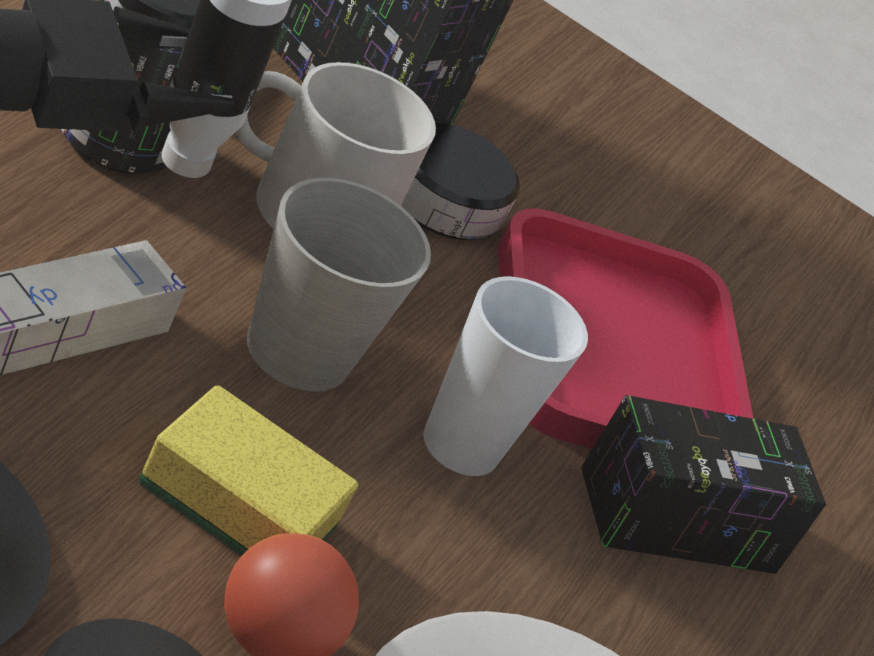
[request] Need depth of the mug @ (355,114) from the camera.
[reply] 1.38 m
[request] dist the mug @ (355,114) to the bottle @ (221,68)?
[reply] 0.19 m
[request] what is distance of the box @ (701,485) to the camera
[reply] 1.23 m
